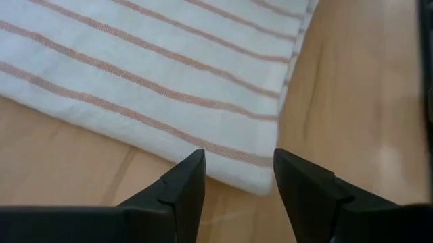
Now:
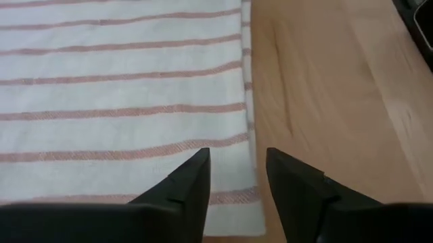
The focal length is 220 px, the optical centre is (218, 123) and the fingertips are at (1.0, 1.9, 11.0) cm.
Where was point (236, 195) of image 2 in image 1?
[254, 158]
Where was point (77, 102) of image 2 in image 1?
[139, 31]
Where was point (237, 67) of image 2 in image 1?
[285, 63]
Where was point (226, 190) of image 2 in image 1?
[247, 151]
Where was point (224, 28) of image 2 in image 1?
[284, 26]
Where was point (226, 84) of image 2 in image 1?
[271, 73]
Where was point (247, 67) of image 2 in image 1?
[291, 68]
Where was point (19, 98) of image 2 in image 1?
[88, 3]
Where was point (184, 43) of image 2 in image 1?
[246, 23]
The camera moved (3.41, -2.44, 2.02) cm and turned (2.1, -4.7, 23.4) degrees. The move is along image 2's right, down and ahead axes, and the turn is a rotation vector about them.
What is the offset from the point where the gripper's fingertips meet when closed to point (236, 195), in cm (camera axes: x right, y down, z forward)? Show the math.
In image 1: (254, 158)
Lens distortion: small
Without the rotation = (254, 158) rotated by (-2.1, 4.7, -23.4) degrees = (286, 146)
Disparity in x = 286 - 236 = 50 px
Pixels from centre = 286 - 218 = 68 px
Depth = (focal length * move right - pixels from centre * move ahead) / disparity = (220 * 3.41 - 68 * 2.02) / 50 = (750.2 - 137.36) / 50 = 612.84 / 50 = 12.3 cm
Right of the camera = (x - centre x) * depth / focal length = (236 - 218) * 12.3 / 220 = 1.0 cm
Down from the camera = (y - centre y) * depth / focal length = (195 - 123) * 12.3 / 220 = 4.0 cm
Offset = (right, down, depth) - fingertips = (1.0, 4.0, 12.3) - (1.0, 1.9, 11.0) = (0.0, 2.1, 1.3) cm
Is that point where the fingertips would close? no
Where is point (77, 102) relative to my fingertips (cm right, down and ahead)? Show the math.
In image 1: (139, 31)
Lens distortion: small
Without the rotation = (139, 31) rotated by (-2.1, 4.7, -23.4) degrees = (132, 76)
Disparity in x = 132 - 77 = 55 px
Pixels from centre = 132 - 218 = -86 px
Depth = (focal length * move right - pixels from centre * move ahead) / disparity = (220 * 3.41 - (-86) * 2.02) / 55 = (750.2 - (-173.72)) / 55 = 923.92 / 55 = 16.8 cm
Right of the camera = (x - centre x) * depth / focal length = (77 - 218) * 16.8 / 220 = -10.8 cm
Down from the camera = (y - centre y) * depth / focal length = (102 - 123) * 16.8 / 220 = -1.6 cm
Offset = (right, down, depth) - fingertips = (-10.8, -1.6, 16.8) - (1.0, 1.9, 11.0) = (-11.8, -3.5, 5.8) cm
Is that point where the fingertips would close? no
